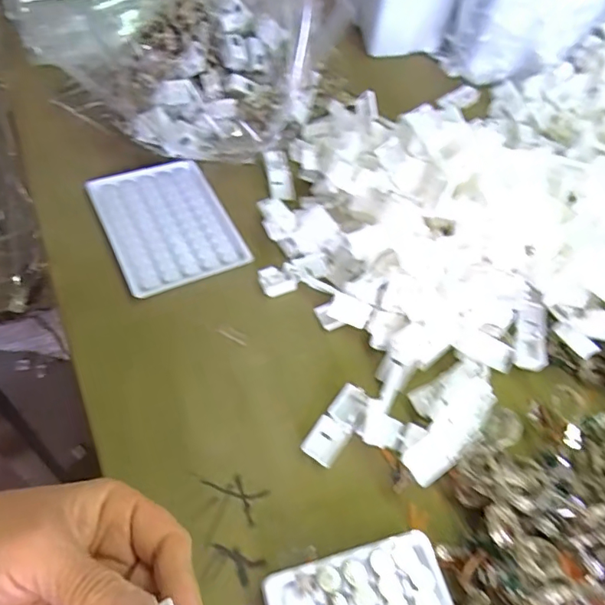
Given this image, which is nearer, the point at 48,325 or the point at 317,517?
the point at 317,517

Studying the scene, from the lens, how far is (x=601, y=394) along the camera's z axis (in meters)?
0.378

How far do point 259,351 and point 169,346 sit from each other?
2.52 inches

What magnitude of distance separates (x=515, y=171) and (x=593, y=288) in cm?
10.2

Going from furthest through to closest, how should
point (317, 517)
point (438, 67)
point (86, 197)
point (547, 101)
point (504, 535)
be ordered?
1. point (438, 67)
2. point (547, 101)
3. point (86, 197)
4. point (317, 517)
5. point (504, 535)

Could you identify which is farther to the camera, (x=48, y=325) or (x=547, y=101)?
(x=547, y=101)

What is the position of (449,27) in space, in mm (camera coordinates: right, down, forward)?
(173, -323, 598)

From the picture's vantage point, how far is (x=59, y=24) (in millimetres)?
524

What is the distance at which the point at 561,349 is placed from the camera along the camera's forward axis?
38.8 cm

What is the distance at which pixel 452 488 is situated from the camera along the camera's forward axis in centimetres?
31.8

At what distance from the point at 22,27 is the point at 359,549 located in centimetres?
58.0

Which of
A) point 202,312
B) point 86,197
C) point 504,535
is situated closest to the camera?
point 504,535

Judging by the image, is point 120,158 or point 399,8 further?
point 399,8

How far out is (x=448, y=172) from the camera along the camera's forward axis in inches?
14.62

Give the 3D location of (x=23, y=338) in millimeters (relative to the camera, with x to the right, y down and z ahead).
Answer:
(-540, 69, 983)

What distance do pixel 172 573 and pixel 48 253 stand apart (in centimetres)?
29.3

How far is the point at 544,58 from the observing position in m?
0.566

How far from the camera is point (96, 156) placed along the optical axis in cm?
43.8

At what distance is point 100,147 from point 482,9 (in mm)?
411

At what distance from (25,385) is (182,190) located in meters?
0.886

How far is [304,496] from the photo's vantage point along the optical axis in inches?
12.18

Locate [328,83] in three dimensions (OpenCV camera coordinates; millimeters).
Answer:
(27, -234, 544)

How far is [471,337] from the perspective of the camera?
36.1 cm
